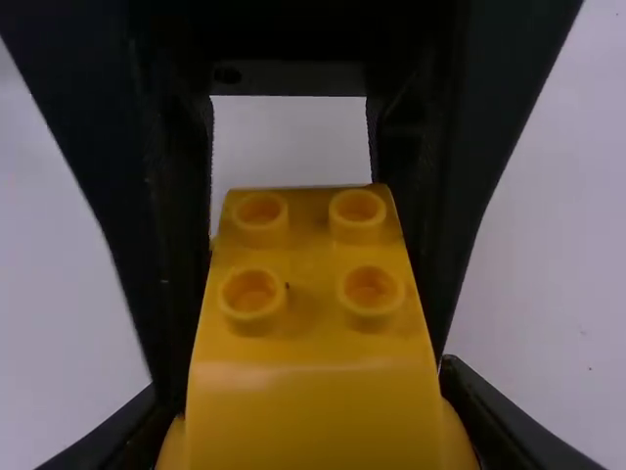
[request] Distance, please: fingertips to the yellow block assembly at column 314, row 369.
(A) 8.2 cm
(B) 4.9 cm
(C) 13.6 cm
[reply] (B) 4.9 cm
